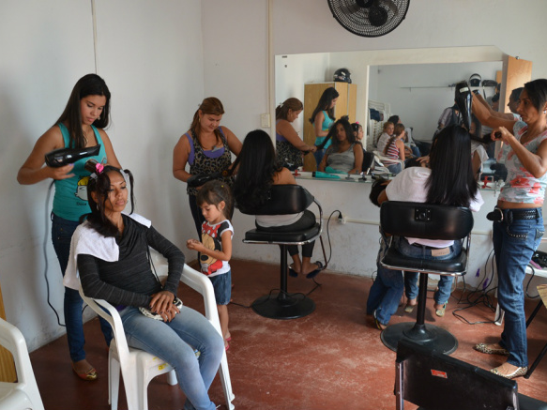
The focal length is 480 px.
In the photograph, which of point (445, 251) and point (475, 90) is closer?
point (445, 251)

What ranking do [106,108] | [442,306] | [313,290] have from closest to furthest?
[106,108] → [442,306] → [313,290]

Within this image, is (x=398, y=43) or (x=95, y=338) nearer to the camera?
(x=95, y=338)

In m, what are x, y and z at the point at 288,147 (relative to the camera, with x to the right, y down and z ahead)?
(0.12, -0.46, 3.87)

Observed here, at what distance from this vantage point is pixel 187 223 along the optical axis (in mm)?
4086

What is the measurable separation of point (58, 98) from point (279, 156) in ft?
5.82

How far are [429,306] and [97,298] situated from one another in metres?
2.30

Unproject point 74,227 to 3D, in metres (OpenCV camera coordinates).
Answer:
(-0.97, 0.11, 2.31)

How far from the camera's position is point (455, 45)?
3285mm

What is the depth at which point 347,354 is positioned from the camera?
269 centimetres

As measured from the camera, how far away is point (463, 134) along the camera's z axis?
2393 millimetres

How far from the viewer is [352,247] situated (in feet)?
12.7

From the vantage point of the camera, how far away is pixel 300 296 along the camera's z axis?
11.3 ft

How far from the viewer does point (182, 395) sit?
233 centimetres

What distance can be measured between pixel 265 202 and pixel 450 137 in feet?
3.48

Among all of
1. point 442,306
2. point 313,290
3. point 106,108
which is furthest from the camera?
point 313,290

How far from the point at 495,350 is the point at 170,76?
2.92 meters

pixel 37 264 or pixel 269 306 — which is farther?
pixel 269 306

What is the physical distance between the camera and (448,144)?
239 centimetres

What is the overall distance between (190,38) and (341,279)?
2315 mm

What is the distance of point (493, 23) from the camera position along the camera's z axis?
125 inches

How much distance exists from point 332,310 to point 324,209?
0.95 metres

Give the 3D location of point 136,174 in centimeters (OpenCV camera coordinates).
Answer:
(-99, -22, 343)
